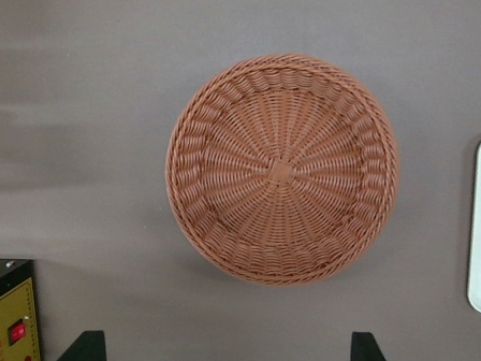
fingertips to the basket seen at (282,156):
Right 4.1 cm / up 5.0 cm / forward 41.1 cm
